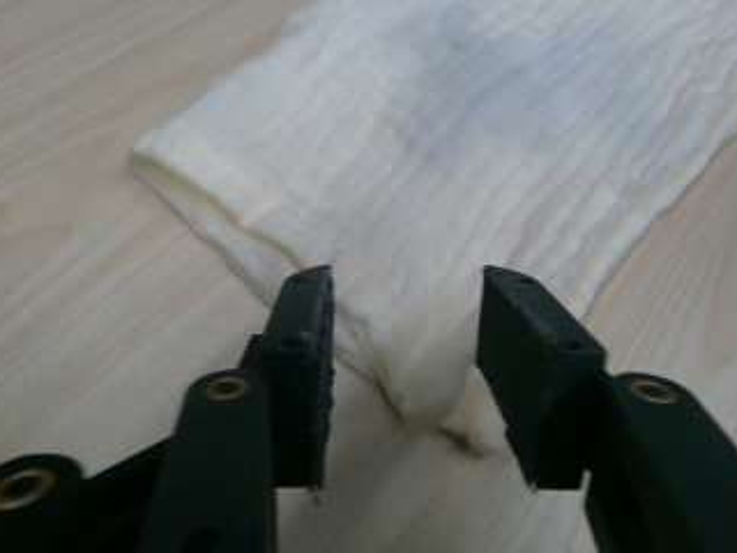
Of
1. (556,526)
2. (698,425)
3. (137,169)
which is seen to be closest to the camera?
(698,425)

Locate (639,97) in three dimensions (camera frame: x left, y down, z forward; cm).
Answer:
(-10.1, -6.7, 18.6)

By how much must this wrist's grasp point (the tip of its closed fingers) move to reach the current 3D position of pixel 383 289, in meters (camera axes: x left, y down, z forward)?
(0.004, -0.004, 0.033)

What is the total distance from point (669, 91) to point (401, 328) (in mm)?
143

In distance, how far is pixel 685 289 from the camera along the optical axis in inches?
5.90

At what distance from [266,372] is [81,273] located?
0.337ft

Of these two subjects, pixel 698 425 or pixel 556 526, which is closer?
pixel 698 425

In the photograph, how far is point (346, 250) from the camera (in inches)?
6.02

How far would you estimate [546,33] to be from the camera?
20.2 cm

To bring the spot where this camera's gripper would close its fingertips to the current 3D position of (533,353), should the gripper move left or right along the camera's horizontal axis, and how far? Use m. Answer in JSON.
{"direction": "right", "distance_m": 0.017}

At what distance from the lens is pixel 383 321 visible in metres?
0.142

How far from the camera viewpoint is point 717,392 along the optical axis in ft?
0.445

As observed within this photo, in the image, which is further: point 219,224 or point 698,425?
point 219,224

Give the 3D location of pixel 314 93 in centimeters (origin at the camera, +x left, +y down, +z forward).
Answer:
(2.0, -6.7, 18.2)

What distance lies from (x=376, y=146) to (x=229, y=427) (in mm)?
130

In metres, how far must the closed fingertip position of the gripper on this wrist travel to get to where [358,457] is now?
0.041

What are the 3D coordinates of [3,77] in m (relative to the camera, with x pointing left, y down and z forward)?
(0.135, -0.074, 0.182)

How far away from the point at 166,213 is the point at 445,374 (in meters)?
0.099

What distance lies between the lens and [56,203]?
157 millimetres

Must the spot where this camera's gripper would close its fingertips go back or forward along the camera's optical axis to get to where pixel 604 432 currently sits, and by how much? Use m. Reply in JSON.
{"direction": "back", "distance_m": 0.044}

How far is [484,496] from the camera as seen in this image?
12.2 cm

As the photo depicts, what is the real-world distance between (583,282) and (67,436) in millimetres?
148

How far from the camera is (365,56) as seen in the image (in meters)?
0.193

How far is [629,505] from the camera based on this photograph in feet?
0.203

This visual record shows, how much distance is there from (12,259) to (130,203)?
0.121 feet

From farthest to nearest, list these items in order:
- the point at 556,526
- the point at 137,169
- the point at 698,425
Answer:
1. the point at 137,169
2. the point at 556,526
3. the point at 698,425

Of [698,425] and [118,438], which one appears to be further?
[118,438]
